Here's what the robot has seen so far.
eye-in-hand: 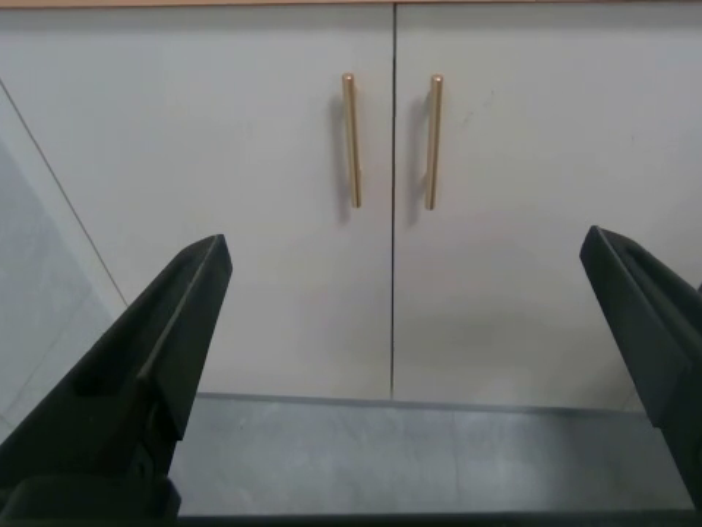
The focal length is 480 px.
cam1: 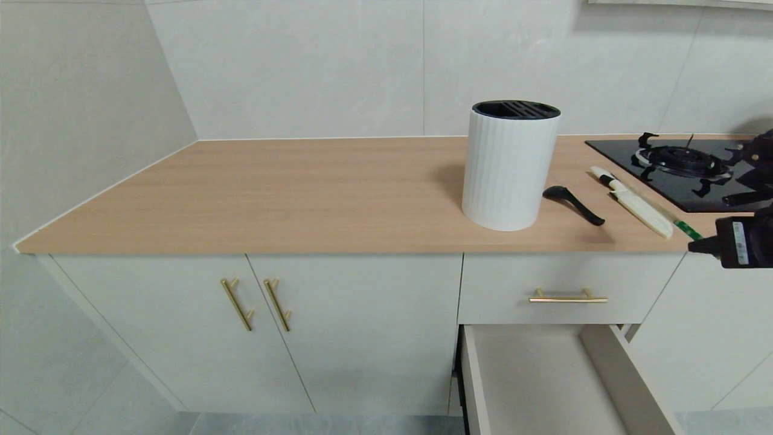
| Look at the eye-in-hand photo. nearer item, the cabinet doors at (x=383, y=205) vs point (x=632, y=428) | the cabinet doors at (x=383, y=205) |
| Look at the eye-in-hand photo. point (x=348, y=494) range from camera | 81.6 cm |
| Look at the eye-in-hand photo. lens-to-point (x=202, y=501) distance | 81.9 cm |
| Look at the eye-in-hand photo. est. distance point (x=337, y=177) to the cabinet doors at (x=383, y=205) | 6.2 cm |
